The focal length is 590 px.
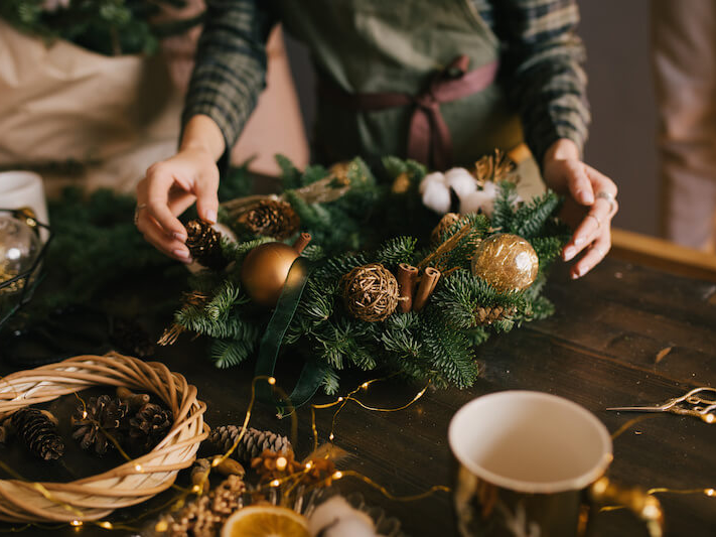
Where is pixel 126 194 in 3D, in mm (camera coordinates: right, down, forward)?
(-452, -144, 1145)

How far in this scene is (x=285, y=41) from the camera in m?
2.19

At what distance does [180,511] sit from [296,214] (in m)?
0.41

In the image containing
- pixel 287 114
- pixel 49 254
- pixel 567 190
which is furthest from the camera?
pixel 287 114

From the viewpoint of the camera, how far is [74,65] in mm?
1091

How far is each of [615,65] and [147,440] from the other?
1.71m

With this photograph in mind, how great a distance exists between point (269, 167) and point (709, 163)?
1164mm

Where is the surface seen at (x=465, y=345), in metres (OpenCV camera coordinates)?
(0.11, 0.08, 0.62)

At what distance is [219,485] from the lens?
522 mm

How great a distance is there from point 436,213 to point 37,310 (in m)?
0.55

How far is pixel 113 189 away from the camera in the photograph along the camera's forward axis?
117 cm

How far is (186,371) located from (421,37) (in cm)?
72

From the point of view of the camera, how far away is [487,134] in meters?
1.11

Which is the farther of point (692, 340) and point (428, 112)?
point (428, 112)

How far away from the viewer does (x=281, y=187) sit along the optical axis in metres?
1.06

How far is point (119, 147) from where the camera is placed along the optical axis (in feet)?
3.91

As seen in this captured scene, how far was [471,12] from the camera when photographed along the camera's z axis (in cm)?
100

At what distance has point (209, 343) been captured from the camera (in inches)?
28.3

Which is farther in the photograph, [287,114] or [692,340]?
[287,114]

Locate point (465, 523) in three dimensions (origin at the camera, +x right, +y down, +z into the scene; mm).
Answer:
(74, 175, 404)

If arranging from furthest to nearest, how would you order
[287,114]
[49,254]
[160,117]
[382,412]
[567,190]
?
1. [287,114]
2. [160,117]
3. [49,254]
4. [567,190]
5. [382,412]

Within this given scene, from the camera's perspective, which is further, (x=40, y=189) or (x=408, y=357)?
(x=40, y=189)

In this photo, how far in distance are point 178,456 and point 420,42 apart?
83 cm
